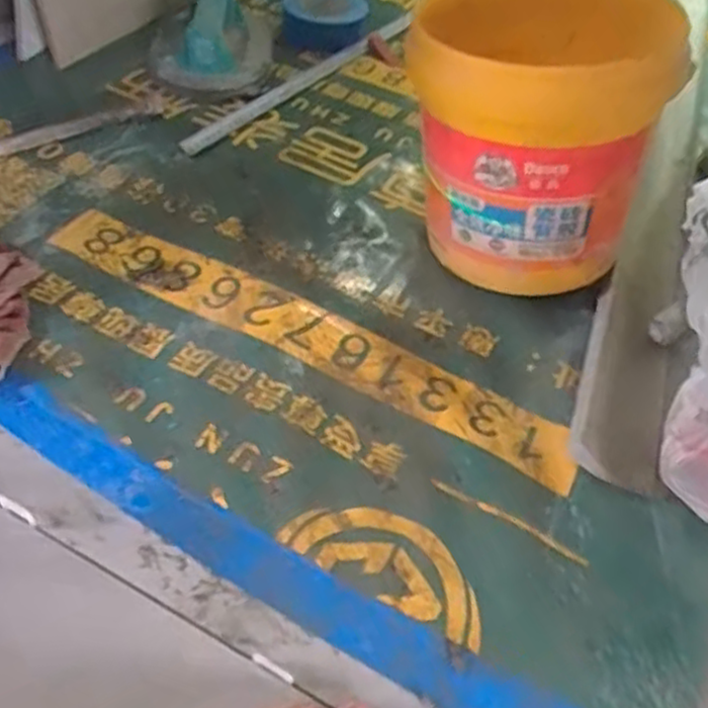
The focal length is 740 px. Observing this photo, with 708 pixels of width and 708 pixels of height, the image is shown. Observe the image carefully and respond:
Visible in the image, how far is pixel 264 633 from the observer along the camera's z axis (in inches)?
20.88

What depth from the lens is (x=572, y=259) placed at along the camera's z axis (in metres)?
0.70

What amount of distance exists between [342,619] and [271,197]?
1.539 ft

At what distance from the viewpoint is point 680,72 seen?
601mm

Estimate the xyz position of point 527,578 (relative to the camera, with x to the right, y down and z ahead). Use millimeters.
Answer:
(131, 168, 567)

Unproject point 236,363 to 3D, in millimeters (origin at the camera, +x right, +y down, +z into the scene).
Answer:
(-105, 8, 666)

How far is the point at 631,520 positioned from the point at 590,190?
283 millimetres

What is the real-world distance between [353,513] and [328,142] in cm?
51.9

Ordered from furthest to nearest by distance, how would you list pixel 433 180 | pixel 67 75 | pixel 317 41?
pixel 317 41, pixel 67 75, pixel 433 180

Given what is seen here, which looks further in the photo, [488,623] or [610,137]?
[610,137]

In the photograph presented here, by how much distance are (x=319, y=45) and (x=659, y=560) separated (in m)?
0.83

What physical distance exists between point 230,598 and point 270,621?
3.4 cm

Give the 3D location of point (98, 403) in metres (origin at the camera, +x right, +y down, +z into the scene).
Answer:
(-0.214, 0.040, 0.632)

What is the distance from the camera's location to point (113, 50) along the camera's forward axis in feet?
3.21

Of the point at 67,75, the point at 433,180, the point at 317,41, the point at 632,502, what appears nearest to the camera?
the point at 632,502

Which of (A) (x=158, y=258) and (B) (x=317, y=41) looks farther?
(B) (x=317, y=41)

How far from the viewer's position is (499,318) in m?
0.76

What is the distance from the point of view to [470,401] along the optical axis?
665 mm

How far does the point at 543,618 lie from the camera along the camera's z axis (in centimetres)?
54.8

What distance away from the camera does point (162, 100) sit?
92.3cm

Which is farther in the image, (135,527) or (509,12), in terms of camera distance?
(509,12)

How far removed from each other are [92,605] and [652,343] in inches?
21.72

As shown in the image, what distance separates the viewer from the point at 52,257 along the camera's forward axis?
718 mm
